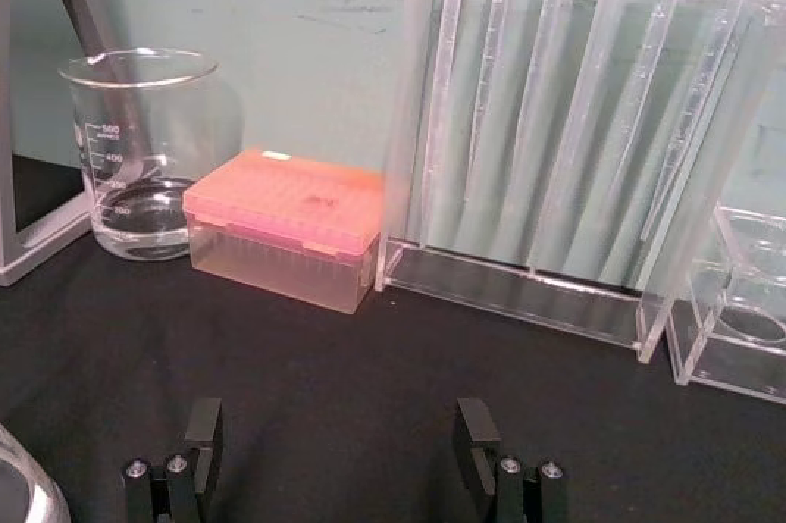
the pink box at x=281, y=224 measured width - 11.8 cm
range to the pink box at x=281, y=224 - 32.9 cm
